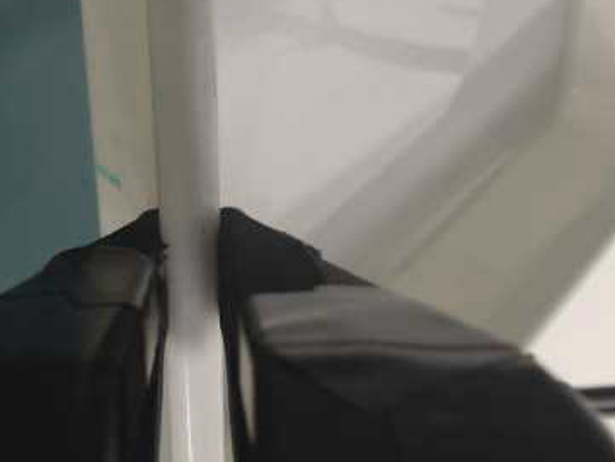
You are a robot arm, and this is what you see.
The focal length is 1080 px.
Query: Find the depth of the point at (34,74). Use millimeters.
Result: 442
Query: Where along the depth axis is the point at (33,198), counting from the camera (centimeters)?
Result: 46.9
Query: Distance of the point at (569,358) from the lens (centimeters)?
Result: 153.4
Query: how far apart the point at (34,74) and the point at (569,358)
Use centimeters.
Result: 121.4
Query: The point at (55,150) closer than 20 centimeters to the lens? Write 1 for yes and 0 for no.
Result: 0
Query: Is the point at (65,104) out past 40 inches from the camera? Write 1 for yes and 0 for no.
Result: 0
